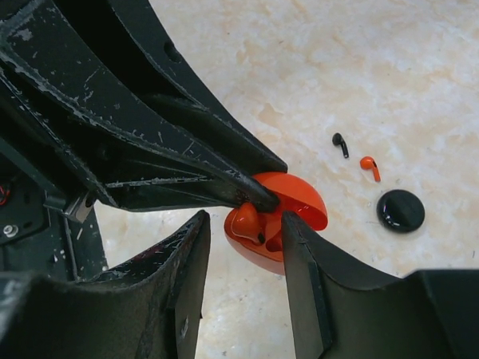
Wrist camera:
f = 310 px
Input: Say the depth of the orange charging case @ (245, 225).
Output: About 14.4 cm
